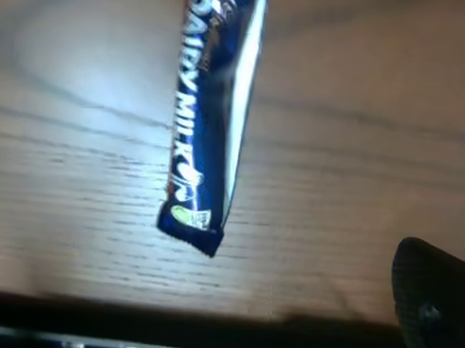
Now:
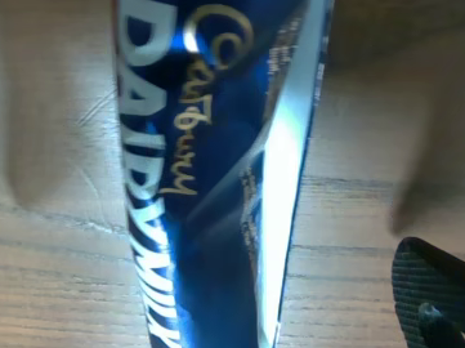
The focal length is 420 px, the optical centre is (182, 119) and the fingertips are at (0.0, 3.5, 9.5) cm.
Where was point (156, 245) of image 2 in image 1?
[191, 91]
